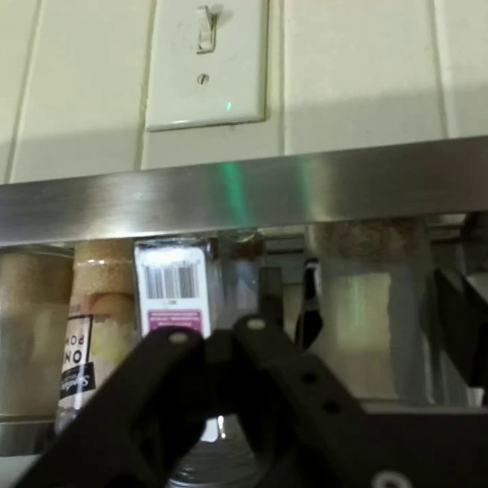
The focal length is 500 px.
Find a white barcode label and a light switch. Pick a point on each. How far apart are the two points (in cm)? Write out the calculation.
White barcode label: at (171, 280), depth ~ 18.4 cm
Light switch: at (208, 56), depth ~ 28.5 cm
Offset in the image plane ~ 12.1 cm
Depth offset = 28.5 - 18.4 = 10.1 cm
Straight-line distance = sqrt(offset in the image plane**2 + depth offset**2) = sqrt(12.1**2 + 10.1**2) = 15.8 cm
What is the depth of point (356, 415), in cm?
8.5
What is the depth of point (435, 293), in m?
0.163
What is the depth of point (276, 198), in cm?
16.2
